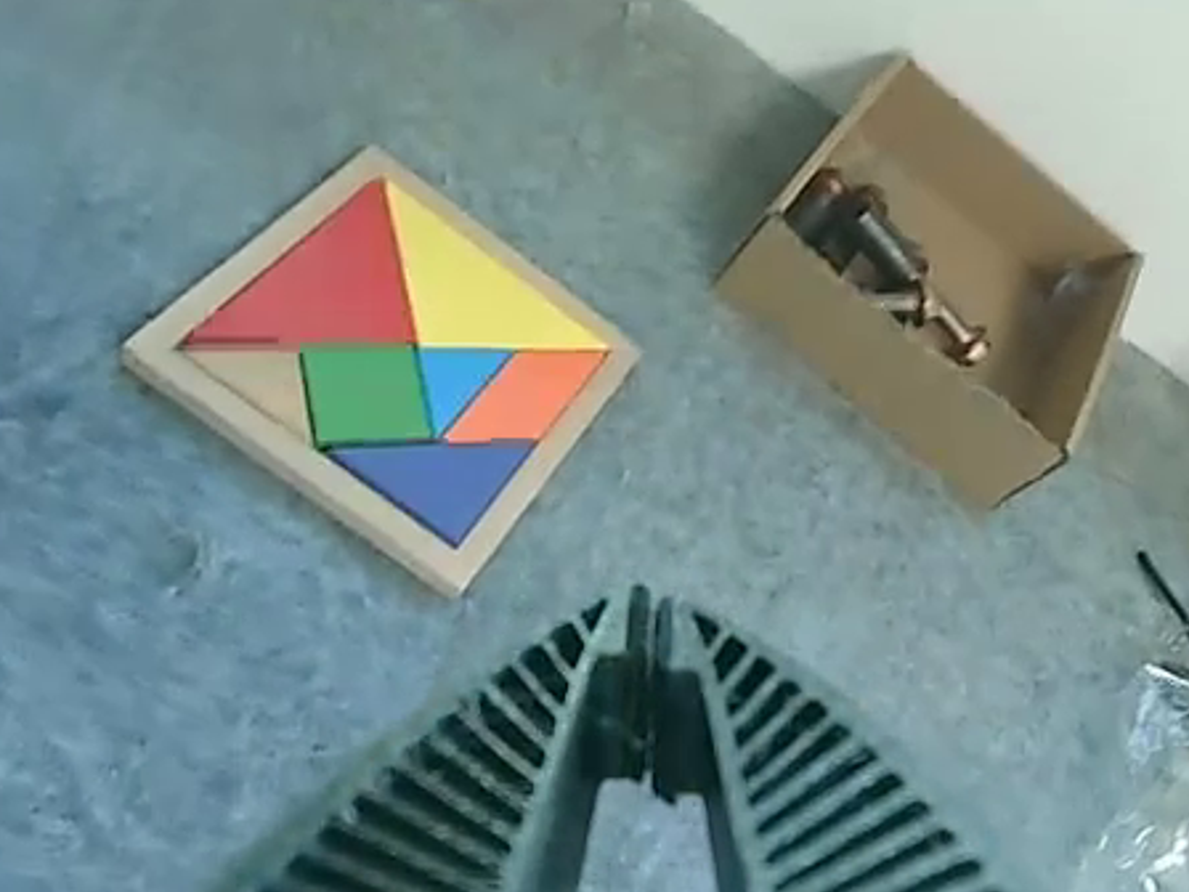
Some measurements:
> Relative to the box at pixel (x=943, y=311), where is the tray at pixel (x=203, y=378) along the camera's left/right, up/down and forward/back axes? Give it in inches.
Left by 9.7 inches, down by 1.2 inches, back by 6.6 inches.
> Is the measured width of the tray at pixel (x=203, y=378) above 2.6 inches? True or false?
True.
